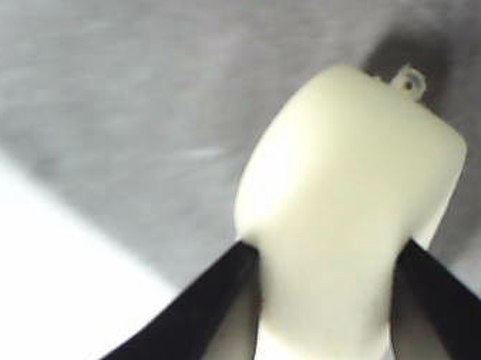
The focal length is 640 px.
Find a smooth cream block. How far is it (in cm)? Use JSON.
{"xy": [353, 171], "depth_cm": 11.2}
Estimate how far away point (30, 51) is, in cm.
16.8
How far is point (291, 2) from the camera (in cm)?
14.7
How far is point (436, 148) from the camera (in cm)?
11.6
